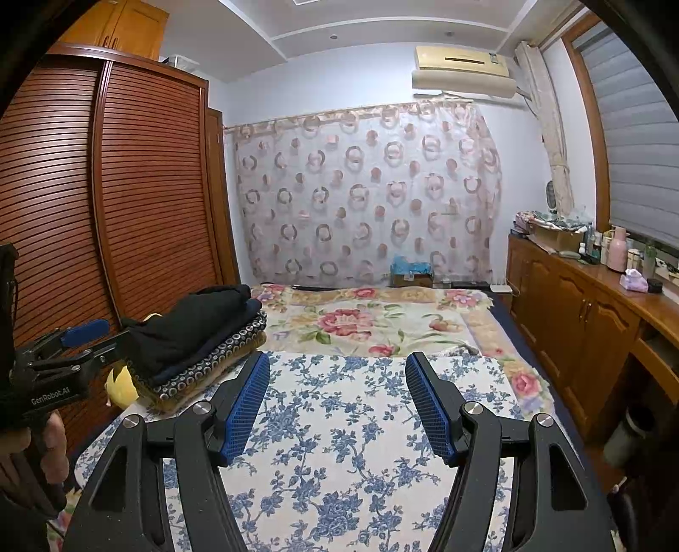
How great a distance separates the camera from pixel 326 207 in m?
2.084

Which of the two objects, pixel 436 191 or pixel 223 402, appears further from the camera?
pixel 436 191

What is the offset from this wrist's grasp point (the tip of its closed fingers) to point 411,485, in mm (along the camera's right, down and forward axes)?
(83, 190, 102)

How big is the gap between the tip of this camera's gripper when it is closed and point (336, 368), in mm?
360

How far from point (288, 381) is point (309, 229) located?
73.38 inches

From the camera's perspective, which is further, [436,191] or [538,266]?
[436,191]

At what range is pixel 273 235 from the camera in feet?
7.432

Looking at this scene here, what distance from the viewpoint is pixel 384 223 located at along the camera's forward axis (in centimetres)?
203.7

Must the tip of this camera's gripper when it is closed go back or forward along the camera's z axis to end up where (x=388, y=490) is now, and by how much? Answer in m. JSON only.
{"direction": "forward", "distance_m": 0.101}

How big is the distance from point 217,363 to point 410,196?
1.893 meters

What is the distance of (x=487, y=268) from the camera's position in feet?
6.325

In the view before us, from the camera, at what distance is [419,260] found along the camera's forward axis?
2.058 metres

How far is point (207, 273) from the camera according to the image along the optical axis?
131.2cm

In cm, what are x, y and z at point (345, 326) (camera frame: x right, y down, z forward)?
(3.0, 16.7, 117.7)

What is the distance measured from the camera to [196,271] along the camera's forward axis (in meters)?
1.220

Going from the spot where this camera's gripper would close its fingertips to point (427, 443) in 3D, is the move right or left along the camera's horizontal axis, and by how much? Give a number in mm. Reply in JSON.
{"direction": "right", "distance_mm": 115}

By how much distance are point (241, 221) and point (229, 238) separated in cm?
20.0

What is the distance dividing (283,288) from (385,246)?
3.094ft

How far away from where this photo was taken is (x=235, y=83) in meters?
1.829

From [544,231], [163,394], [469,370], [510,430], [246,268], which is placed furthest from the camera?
[246,268]

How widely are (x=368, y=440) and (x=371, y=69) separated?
2417mm

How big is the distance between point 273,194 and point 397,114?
1.244 metres

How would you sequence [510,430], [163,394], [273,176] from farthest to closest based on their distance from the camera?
[273,176] > [163,394] > [510,430]

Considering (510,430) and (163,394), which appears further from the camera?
(163,394)

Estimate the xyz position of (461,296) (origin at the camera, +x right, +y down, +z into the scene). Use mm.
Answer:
(679, 35, 1344)

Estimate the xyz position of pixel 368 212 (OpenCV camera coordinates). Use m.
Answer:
(0.240, -0.616, 2.035)

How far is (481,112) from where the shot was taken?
1526 millimetres
